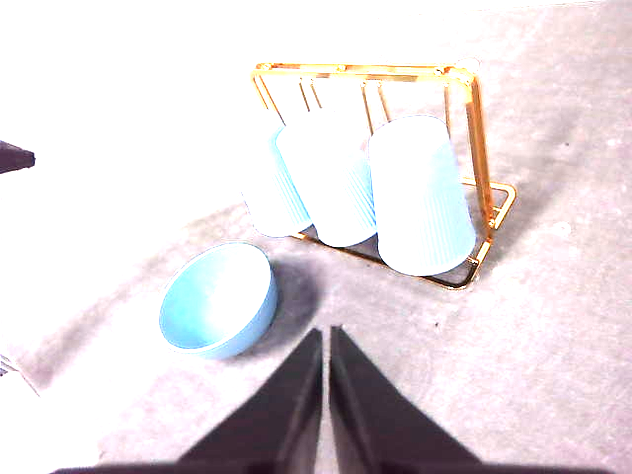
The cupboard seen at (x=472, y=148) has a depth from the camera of 344 mm.
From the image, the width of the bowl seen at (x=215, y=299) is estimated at 120 mm.
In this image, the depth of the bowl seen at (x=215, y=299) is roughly 471 mm.
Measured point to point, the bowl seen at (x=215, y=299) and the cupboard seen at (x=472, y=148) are 295 mm apart.
